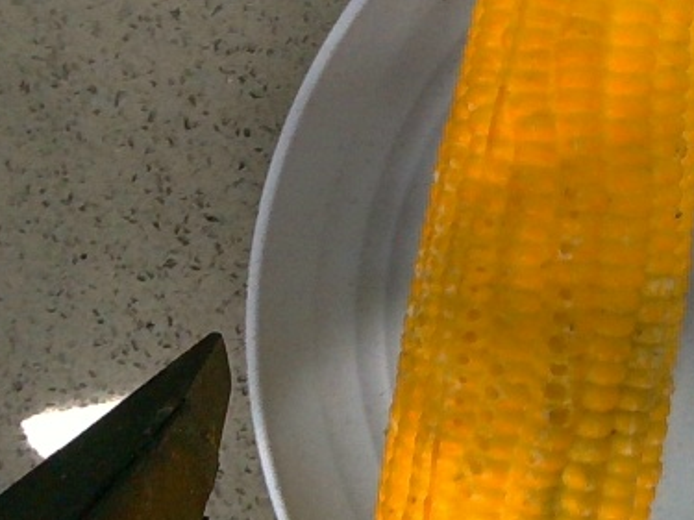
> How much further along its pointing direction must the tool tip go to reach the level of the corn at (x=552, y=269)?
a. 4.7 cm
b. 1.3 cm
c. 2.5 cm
b
